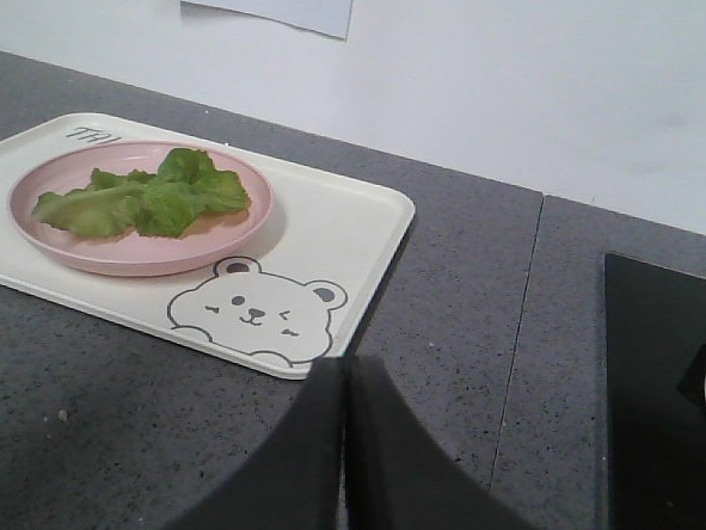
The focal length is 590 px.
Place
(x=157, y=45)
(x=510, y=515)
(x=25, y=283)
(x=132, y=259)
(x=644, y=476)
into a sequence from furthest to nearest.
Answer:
(x=157, y=45) > (x=132, y=259) > (x=25, y=283) > (x=644, y=476) > (x=510, y=515)

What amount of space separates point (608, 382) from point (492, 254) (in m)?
0.158

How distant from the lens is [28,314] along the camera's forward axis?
384mm

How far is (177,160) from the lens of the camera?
52.2cm

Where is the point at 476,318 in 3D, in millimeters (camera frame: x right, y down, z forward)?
(92, 40, 444)

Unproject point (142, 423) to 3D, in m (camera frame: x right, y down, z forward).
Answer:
(-0.114, 0.086, 0.327)

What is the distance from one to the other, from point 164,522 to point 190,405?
0.071 meters

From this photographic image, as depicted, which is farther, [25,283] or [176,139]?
[176,139]

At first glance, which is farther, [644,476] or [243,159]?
[243,159]

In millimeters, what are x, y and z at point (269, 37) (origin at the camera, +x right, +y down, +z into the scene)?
(-92, -253, 655)

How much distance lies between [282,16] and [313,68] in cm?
6.3

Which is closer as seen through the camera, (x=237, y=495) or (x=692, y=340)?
(x=237, y=495)

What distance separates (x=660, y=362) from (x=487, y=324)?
0.392ft

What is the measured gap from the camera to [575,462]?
34.5 cm

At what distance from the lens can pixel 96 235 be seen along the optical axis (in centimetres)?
43.5

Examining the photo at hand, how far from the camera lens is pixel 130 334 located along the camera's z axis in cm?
38.1

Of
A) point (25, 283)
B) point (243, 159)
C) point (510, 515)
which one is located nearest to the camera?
point (510, 515)

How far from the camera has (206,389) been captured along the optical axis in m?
0.353

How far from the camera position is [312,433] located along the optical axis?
86 millimetres

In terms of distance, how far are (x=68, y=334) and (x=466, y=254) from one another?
31.6 cm

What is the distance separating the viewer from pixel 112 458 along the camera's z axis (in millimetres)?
307

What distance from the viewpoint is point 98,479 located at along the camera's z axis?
29.7cm

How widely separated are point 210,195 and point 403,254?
16.9 cm
